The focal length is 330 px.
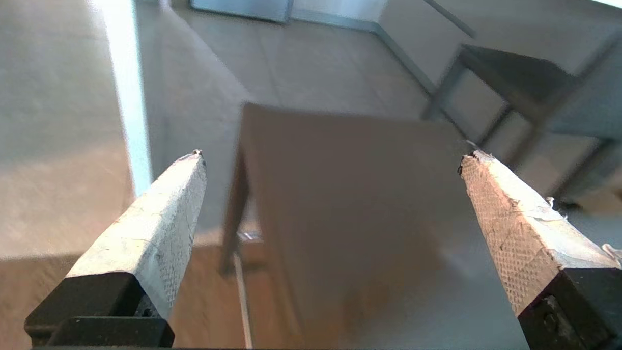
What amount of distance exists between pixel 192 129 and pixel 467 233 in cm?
112.3

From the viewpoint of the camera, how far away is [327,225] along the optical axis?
39.9 cm

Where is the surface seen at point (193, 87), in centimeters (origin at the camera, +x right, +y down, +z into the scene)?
(-54.0, -40.2, 151.1)

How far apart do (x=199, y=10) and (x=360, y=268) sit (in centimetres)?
219.2

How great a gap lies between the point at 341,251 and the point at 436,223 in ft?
0.507

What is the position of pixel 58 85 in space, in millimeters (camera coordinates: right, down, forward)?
(-980, -346, 1259)

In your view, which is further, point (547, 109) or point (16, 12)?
point (16, 12)

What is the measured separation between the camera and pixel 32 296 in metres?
0.733

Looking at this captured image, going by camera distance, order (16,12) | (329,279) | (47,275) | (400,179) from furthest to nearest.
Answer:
(16,12) → (47,275) → (400,179) → (329,279)

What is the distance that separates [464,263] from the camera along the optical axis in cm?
41.6

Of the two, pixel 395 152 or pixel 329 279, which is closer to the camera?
pixel 329 279

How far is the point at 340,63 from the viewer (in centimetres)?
211.5

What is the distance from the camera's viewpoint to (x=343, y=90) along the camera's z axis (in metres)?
1.884

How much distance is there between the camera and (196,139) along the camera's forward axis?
1.267 m

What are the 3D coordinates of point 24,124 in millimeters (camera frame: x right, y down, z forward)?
(-957, -170, 1079)

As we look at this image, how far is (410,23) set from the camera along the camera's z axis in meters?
2.116

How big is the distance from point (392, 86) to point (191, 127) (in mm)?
1304

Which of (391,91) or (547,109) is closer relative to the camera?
(547,109)

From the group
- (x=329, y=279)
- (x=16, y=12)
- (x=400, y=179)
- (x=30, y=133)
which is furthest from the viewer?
(x=16, y=12)

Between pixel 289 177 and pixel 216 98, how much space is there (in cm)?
118.5

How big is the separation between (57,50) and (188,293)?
1.288 meters

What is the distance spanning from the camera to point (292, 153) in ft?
1.544

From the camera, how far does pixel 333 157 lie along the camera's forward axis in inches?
19.19
